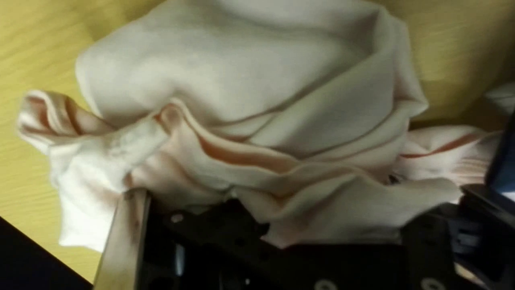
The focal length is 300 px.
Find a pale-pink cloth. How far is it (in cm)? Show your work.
Location: (254, 96)
Edge pixels: (18, 128), (408, 118)
Span in pixels = sqrt((408 - 18)**2 + (128 - 118)**2) = 390 px
Actual span ~ 16.4 cm
Depth = focal length * actual span / span in pixels = 300 * 16.4 / 390 = 12.6 cm
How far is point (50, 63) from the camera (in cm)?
17.0
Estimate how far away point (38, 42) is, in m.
0.162
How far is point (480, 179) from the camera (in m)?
0.150
